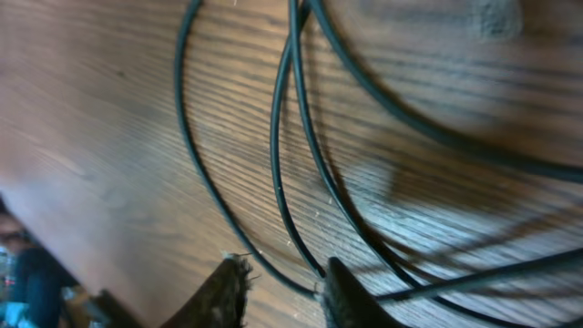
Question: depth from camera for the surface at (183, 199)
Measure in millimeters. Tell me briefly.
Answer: Measured from the camera, the surface at (183, 199) is 190 mm away.

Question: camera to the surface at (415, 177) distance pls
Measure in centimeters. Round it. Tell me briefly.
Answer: In this image, the depth of the surface at (415, 177) is roughly 10 cm.

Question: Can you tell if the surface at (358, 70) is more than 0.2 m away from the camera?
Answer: no

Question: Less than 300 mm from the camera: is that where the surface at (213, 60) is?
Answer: yes

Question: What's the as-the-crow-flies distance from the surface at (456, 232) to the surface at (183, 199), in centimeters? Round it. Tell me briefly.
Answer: The distance from the surface at (456, 232) to the surface at (183, 199) is 15 cm.

